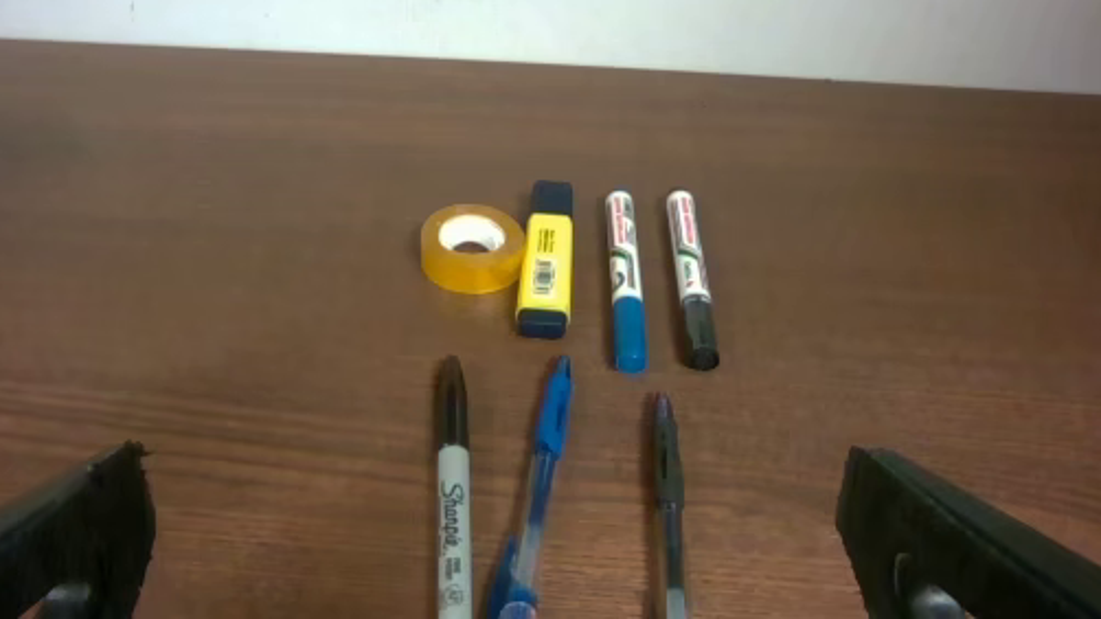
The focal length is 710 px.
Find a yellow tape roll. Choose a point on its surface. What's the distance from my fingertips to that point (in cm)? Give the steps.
Where the fingertips would meet: at (501, 483), depth: about 9.5 cm
Yellow tape roll: at (468, 271), depth: about 36.6 cm
Ahead = object depth - fingertip depth = 36.6 - 9.5 = 27.1 cm
Right of the fingertips: about -1.7 cm
Down from the fingertips: about -1.0 cm
Straight-line distance = sqrt(ahead^2 + right^2 + down^2) = sqrt(27.1^2 + (-1.7)^2 + (-1.0)^2) = 27.2 cm
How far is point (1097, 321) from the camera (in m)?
0.370
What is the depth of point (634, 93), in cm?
57.7
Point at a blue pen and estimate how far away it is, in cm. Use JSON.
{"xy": [628, 308], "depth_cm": 34.5}
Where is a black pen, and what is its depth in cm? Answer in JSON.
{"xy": [672, 508], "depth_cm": 26.7}
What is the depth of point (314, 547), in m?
0.256
